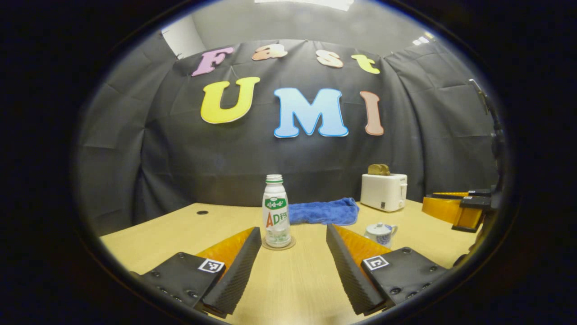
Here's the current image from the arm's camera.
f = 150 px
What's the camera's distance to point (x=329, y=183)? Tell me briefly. Roughly 68.3 centimeters.
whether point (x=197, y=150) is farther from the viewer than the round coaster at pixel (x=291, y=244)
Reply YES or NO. YES
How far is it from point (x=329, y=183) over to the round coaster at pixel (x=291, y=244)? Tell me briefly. Straight line: 43.7 centimeters.
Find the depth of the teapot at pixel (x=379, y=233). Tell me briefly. 21.1 centimeters or so.
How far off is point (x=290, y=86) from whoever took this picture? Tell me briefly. Estimated at 69.4 centimeters.
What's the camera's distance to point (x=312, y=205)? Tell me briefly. Its depth is about 58.3 centimeters.
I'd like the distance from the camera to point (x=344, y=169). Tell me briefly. Roughly 69.2 centimeters from the viewpoint.
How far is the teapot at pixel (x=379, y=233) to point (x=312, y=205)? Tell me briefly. Estimated: 38.3 centimeters.
